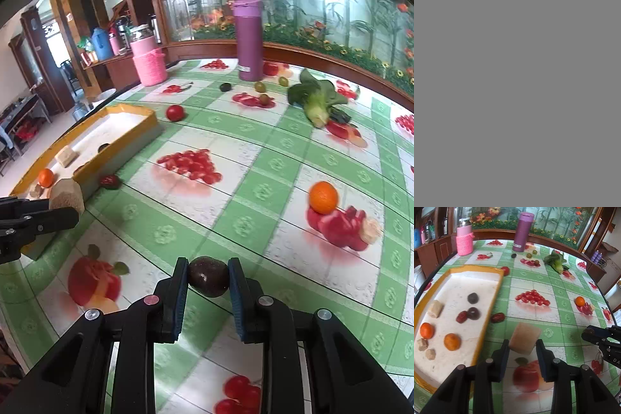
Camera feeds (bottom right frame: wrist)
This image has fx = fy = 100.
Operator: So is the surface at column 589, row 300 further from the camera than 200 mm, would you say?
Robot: yes
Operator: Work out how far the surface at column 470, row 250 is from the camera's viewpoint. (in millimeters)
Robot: 348 mm
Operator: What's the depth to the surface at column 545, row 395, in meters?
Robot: 0.126 m
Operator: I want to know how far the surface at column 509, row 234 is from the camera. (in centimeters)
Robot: 89.7 cm
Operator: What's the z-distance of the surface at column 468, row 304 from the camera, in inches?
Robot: 8.3 in
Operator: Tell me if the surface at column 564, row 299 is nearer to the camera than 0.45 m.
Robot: yes
